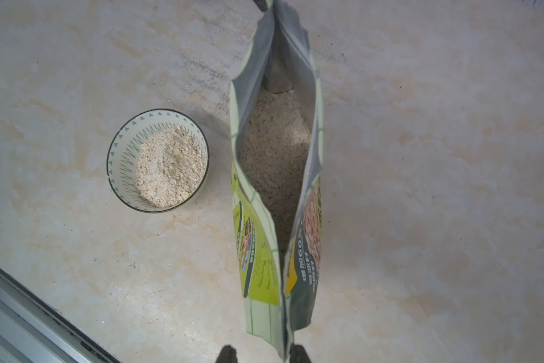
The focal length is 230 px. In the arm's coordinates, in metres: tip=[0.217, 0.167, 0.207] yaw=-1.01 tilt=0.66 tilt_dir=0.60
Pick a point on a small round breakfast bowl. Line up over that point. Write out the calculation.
Small round breakfast bowl: pixel (148, 123)
Where the gripper would land: (274, 292)
Error right in the picture: about -0.150 m
Error up in the picture: about 0.184 m
Picture right, in the arm's axes = (cos(yaw), sin(yaw)) = (cos(-1.01), sin(-1.01)) = (0.532, -0.847)
Picture up, in the arm's axes = (-sin(yaw), cos(yaw)) = (0.847, 0.532)
Move = error right * picture right + error up * picture up = -0.150 * (0.532, -0.847) + 0.184 * (0.847, 0.532) = (0.076, 0.225) m
Goal = tip + move = (0.217, 0.167) + (0.076, 0.225) = (0.293, 0.392) m
Length of the move = sqrt(0.076^2 + 0.225^2) = 0.237 m
Lined up before the move (within 0.02 m)? 0.237 >= 0.02, so no
